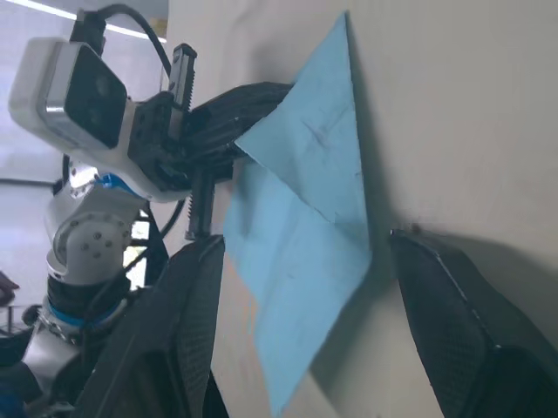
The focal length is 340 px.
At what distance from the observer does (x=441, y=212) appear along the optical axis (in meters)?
0.100

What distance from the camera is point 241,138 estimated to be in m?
0.156

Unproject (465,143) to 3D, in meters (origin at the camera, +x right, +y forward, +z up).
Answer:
(0.053, 0.097, 0.018)

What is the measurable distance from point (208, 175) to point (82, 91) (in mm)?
76

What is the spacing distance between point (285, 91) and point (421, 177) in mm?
83

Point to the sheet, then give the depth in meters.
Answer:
[305, 192], 0.130 meters

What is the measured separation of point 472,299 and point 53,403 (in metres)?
0.349

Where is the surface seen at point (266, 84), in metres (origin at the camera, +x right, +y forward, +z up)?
(-0.006, 0.167, 0.060)

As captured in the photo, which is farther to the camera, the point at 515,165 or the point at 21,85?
the point at 21,85

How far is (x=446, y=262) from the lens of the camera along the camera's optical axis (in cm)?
7.0

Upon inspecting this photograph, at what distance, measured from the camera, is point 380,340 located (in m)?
0.111

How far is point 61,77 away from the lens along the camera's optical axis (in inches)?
5.81

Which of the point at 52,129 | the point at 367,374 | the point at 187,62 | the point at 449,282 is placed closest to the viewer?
the point at 449,282

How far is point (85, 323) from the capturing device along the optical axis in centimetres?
29.0

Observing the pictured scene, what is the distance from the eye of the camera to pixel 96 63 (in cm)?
16.4

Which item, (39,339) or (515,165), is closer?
(515,165)

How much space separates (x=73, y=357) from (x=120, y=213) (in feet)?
0.462

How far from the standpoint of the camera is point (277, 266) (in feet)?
0.574
